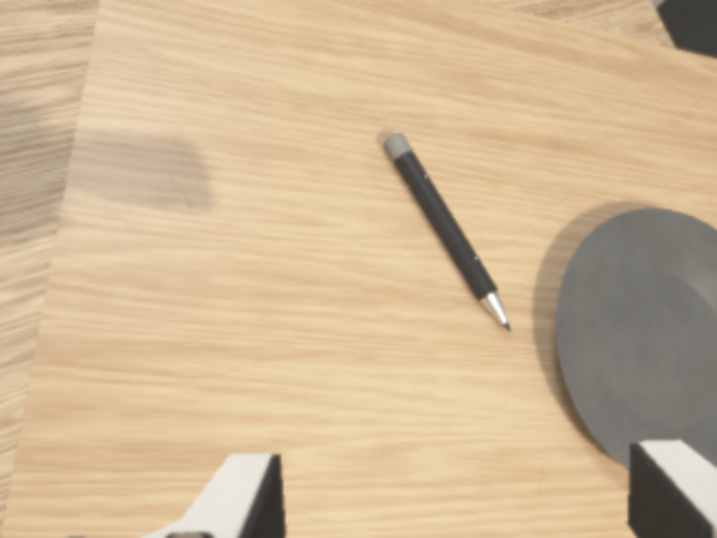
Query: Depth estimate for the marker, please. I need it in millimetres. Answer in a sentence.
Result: From where the picture was taken, the marker is about 354 mm away.
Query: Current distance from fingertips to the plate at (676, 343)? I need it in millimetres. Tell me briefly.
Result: Measured from the fingertips, the plate is 335 mm away.
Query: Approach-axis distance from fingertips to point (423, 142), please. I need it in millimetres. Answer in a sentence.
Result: Point (423, 142) lies ahead of the gripper tips, along the gripper axis, by 290 mm.
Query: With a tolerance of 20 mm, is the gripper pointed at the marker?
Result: no
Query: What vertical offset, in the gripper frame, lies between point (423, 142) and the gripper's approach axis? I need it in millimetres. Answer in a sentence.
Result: In the wrist view, the vertical jog that puts the tool tip in line with point (423, 142) is 73 mm up.
